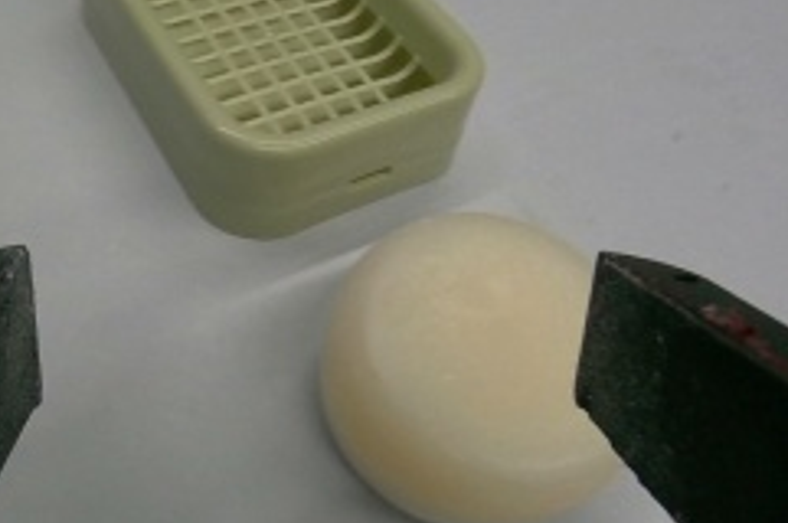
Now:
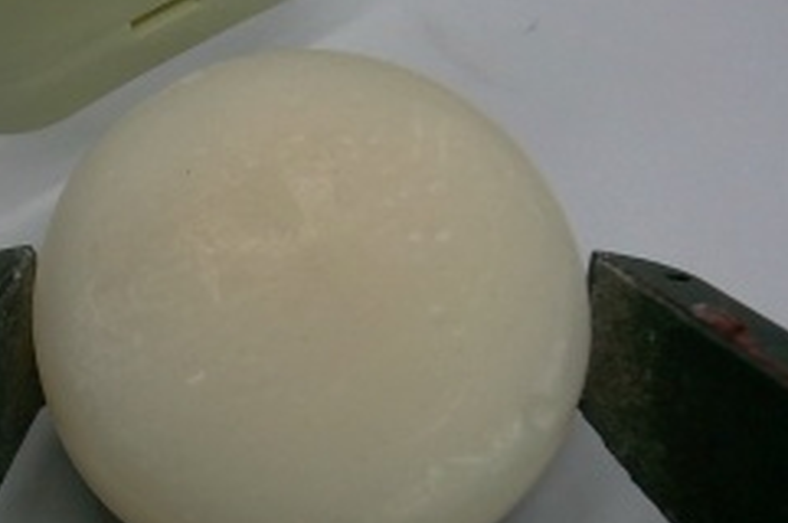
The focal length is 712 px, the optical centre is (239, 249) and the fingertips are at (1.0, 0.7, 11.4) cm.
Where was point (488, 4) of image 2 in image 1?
[564, 201]
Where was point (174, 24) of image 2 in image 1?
[374, 185]
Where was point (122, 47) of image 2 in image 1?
[341, 194]
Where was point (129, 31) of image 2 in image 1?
[348, 185]
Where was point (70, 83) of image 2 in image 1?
[305, 213]
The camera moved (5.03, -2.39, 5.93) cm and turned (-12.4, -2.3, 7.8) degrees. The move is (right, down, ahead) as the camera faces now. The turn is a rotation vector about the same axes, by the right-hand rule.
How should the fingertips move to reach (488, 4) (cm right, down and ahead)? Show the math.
Same point in image 1: (564, 201)
Lens distortion: small
Without the rotation = (564, 201) rotated by (12.4, 2.3, -7.8) degrees = (594, -10)
Shift in x = 594 - 488 = 106 px
Pixels from centre = 594 - 239 = 355 px
Depth = (focal length * move right - pixels from centre * move ahead) / shift = (712 * 5.03 - 355 * 5.93) / 106 = (3581.36 - 2105.15) / 106 = 1476.21 / 106 = 13.9 cm
Right of the camera = (x - centre x) * depth / focal length = (488 - 239) * 13.9 / 712 = 4.9 cm
Down from the camera = (y - centre y) * depth / focal length = (4 - 249) * 13.9 / 712 = -4.8 cm
Offset = (right, down, depth) - fingertips = (4.9, -4.8, 13.9) - (1.0, 0.7, 11.4) = (3.9, -5.5, 2.5) cm
Between the fingers? no
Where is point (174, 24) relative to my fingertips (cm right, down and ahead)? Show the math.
Same point in image 1: (374, 185)
Lens distortion: small
Without the rotation = (374, 185) rotated by (12.4, 2.3, -7.8) degrees = (390, 2)
Shift in x = 390 - 174 = 216 px
Pixels from centre = 390 - 239 = 151 px
Depth = (focal length * move right - pixels from centre * move ahead) / shift = (712 * 5.03 - 151 * 5.93) / 216 = (3581.36 - 895.43) / 216 = 2685.93 / 216 = 12.4 cm
Right of the camera = (x - centre x) * depth / focal length = (174 - 239) * 12.4 / 712 = -1.1 cm
Down from the camera = (y - centre y) * depth / focal length = (24 - 249) * 12.4 / 712 = -3.9 cm
Offset = (right, down, depth) - fingertips = (-1.1, -3.9, 12.4) - (1.0, 0.7, 11.4) = (-2.1, -4.6, 1.0) cm
Between the fingers? no
